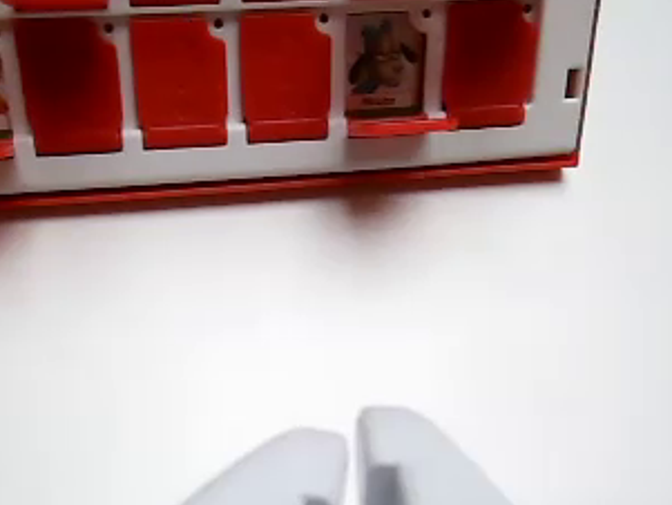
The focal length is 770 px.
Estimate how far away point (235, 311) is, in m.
0.233
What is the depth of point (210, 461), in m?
0.213
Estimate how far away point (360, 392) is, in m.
0.225
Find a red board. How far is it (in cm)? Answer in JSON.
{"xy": [181, 77], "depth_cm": 22.7}
